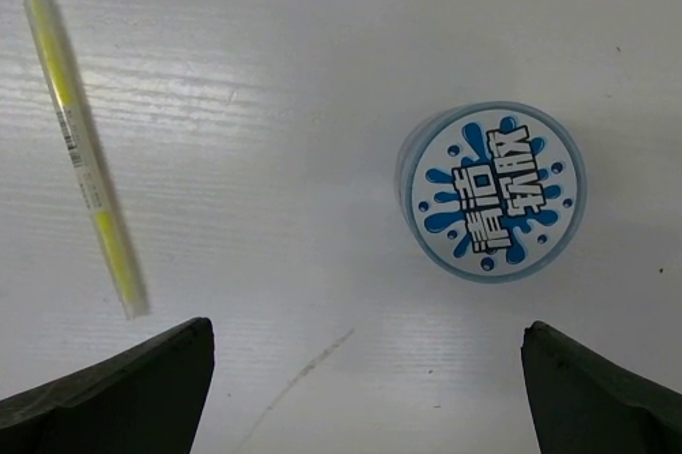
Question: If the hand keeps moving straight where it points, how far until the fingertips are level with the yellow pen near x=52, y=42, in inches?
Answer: Roughly 5 inches ahead of the tips.

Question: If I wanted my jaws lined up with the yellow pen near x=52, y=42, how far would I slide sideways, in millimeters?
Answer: Approximately 140 millimeters to the left.

